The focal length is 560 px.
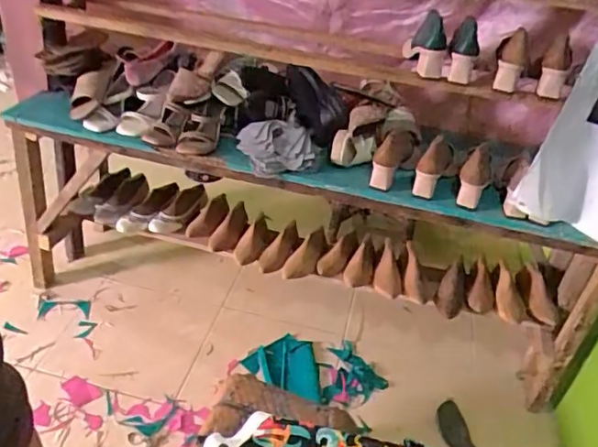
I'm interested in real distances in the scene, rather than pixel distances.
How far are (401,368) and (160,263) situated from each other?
2.816ft

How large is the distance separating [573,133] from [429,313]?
643mm

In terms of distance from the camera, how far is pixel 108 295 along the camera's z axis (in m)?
1.72

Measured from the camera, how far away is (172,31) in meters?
1.37

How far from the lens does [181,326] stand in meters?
1.71

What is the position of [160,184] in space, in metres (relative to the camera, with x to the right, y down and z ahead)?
(-0.428, -0.121, 1.736)

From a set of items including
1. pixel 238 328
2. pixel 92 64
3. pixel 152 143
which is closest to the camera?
pixel 152 143

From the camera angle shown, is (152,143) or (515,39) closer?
(515,39)

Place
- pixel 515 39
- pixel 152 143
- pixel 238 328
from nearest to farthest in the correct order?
pixel 515 39, pixel 152 143, pixel 238 328

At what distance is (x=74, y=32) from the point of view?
61.28 inches

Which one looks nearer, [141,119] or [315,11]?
[141,119]

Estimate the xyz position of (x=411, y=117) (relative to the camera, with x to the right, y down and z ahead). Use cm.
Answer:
(27.3, -25.8, 136.2)

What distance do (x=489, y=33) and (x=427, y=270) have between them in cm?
67.4

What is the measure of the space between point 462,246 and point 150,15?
135.0cm

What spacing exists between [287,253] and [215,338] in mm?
330

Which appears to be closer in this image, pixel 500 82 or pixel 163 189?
pixel 500 82

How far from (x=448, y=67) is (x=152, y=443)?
1.12m

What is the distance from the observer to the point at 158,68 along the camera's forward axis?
1.43m

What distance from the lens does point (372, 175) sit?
1306 mm

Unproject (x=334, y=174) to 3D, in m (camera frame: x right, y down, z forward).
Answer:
(0.083, -0.116, 1.323)

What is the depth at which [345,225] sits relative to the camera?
6.623 ft

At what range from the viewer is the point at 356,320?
1.71 m

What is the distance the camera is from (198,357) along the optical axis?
1.61 metres
